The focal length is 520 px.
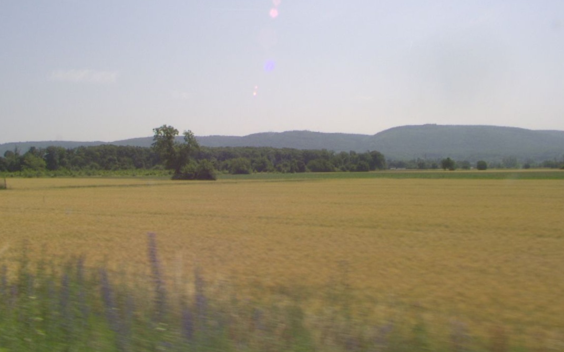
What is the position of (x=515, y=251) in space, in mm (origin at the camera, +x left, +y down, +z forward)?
(-6010, 1893, 14121)

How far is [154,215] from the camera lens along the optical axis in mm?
23721

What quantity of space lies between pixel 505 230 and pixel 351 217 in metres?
5.99

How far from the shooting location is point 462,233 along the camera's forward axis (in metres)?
17.8

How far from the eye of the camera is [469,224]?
67.8 feet

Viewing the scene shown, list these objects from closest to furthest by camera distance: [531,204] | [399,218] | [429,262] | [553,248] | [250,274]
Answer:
[250,274], [429,262], [553,248], [399,218], [531,204]

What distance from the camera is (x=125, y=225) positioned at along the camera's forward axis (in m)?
19.6

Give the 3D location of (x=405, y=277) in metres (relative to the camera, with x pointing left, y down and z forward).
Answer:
(-2.40, 1.94, 10.48)

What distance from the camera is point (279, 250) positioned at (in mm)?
13490

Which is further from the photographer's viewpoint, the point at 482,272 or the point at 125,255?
the point at 125,255

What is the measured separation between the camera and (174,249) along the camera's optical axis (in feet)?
44.7

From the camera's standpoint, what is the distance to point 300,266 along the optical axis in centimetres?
1145

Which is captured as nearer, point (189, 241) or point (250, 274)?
point (250, 274)

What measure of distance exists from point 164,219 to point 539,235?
14.1 m

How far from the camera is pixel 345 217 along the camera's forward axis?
22.5 metres

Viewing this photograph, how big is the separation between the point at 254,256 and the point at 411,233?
6.38m

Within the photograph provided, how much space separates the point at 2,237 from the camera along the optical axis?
1538 cm

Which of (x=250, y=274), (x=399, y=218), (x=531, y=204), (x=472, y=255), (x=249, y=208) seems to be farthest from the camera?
(x=531, y=204)

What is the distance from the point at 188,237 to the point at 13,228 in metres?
6.88

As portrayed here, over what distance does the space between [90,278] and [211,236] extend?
7279 mm

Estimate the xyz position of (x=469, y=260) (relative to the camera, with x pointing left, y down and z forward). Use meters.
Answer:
(-4.23, 1.86, 12.29)

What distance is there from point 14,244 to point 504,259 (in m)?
12.9

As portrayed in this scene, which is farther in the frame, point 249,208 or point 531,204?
point 531,204
